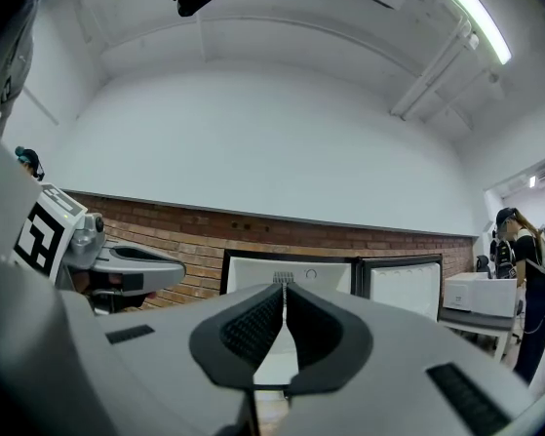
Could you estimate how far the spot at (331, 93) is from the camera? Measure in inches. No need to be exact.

42 inches.

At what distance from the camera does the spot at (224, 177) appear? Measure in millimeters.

769 millimeters.

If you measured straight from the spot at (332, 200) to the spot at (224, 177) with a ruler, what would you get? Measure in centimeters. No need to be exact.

62 centimeters.

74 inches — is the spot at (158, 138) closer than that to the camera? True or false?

True.

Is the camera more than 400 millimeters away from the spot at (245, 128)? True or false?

True.

